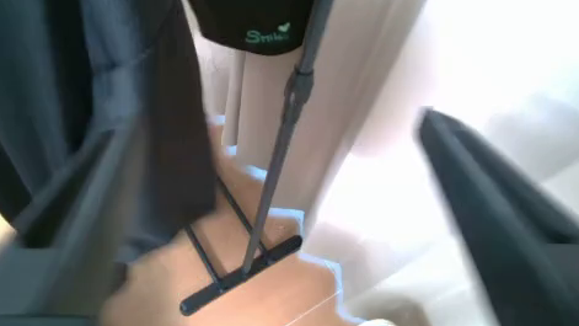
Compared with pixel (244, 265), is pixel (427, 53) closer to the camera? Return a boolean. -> True
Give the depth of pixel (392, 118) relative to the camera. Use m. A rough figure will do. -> Roughly 0.72 metres.
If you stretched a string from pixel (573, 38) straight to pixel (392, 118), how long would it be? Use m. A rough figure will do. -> Roughly 0.31 metres.
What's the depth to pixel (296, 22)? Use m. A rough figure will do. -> Roughly 0.71 metres.
